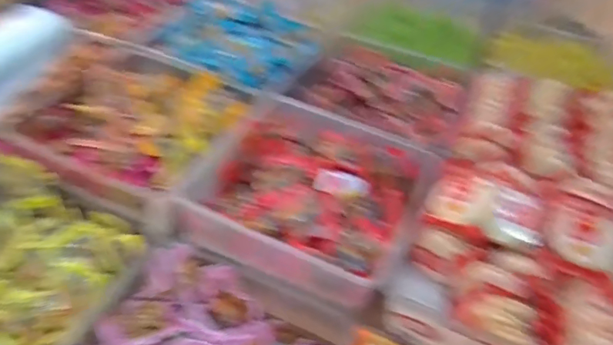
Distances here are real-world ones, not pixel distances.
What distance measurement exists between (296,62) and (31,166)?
0.49 meters

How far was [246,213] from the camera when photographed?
2.322ft

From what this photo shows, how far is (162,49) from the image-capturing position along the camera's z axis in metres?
0.96

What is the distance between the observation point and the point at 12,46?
0.86 m

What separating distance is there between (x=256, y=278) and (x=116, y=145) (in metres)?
0.30

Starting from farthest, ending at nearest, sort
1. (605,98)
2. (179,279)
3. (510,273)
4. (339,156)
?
(605,98) → (339,156) → (179,279) → (510,273)

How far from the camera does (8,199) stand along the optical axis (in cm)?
75.7

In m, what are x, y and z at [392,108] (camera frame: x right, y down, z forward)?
(0.159, -0.118, 0.958)

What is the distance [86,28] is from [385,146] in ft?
2.08

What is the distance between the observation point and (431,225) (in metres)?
0.66

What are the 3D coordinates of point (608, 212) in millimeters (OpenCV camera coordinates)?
(365, 49, 625)

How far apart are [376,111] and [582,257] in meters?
0.42

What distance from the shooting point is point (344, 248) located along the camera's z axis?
26.78 inches

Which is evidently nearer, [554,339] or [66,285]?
[554,339]

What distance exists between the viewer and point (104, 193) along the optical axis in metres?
0.72

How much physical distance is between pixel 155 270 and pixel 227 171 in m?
0.18

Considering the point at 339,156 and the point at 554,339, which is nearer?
the point at 554,339

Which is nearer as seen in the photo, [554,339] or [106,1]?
[554,339]

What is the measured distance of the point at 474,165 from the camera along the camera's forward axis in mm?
728

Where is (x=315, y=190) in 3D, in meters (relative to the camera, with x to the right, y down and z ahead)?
(0.012, 0.026, 0.727)

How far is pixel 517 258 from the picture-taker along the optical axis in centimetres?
63.7

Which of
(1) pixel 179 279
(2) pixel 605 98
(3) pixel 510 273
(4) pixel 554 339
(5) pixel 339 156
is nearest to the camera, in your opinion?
(4) pixel 554 339

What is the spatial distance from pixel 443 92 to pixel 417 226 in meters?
0.33
